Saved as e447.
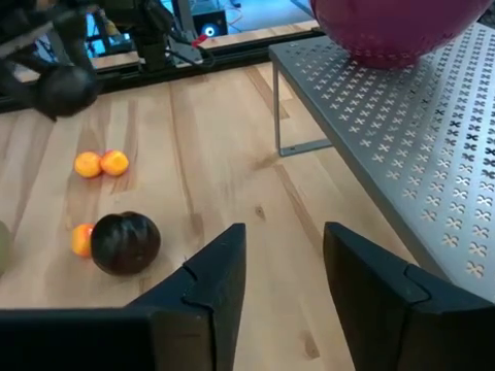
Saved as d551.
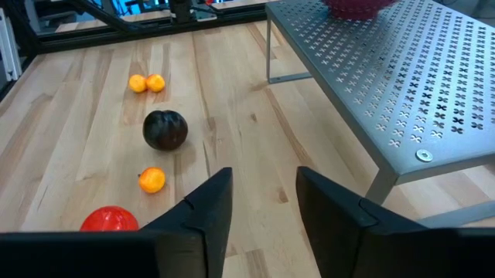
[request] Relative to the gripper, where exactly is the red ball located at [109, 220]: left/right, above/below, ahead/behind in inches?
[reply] left by 5.7, down by 4.2, forward by 4.2
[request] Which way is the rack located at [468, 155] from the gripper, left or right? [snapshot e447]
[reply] right
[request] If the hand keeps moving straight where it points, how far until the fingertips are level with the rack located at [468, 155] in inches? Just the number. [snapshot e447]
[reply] 3.8
